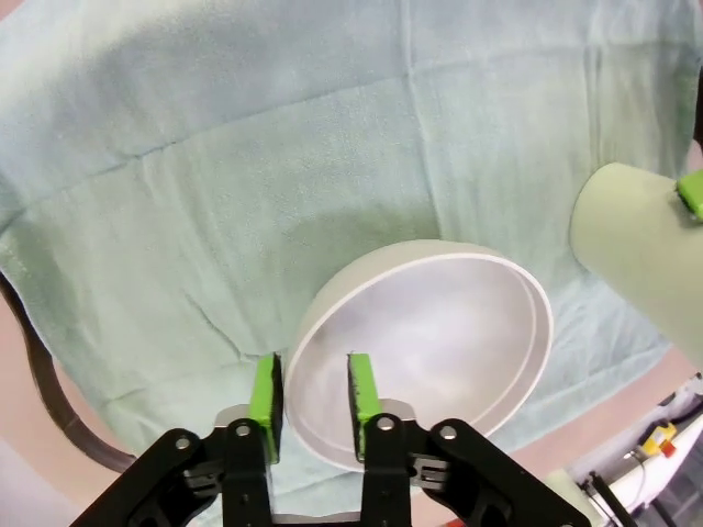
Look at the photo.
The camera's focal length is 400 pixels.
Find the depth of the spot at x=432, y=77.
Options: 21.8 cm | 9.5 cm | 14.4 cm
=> 14.4 cm
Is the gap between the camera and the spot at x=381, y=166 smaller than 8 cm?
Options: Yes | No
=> No
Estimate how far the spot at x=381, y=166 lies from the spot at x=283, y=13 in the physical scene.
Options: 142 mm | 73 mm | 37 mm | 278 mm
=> 73 mm
